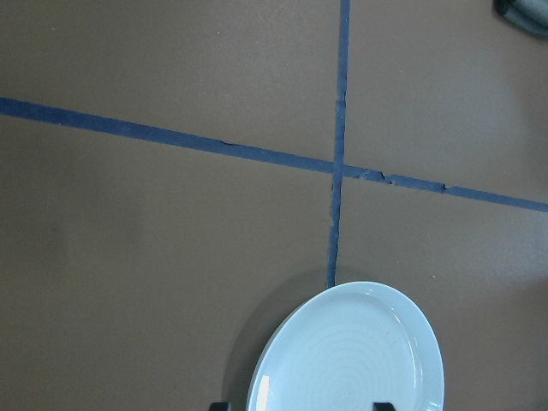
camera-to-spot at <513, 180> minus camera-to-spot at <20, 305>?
Depth difference is 20.9 cm.
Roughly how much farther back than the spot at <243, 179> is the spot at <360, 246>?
Depth difference is 4.6 cm.
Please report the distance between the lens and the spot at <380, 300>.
Depth: 32.7 cm.
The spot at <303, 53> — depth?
I'd say 31.8 cm.
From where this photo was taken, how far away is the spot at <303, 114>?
About 31.5 cm.
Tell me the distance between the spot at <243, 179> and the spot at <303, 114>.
That's roughly 7.5 cm.
